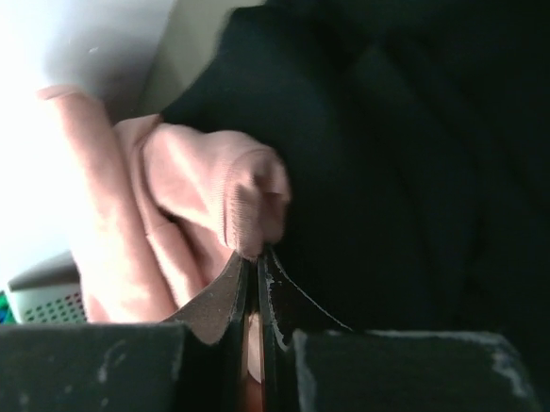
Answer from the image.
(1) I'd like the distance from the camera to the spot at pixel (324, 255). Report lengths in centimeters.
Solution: roughly 12.1 cm
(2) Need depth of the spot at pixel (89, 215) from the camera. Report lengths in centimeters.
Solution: roughly 16.7 cm
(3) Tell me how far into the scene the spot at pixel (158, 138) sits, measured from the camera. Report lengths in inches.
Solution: roughly 6.4 in
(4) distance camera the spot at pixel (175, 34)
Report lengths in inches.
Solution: roughly 8.1 in
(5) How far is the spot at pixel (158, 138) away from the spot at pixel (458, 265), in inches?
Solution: roughly 5.0 in
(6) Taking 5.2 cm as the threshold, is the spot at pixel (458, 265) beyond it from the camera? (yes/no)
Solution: yes
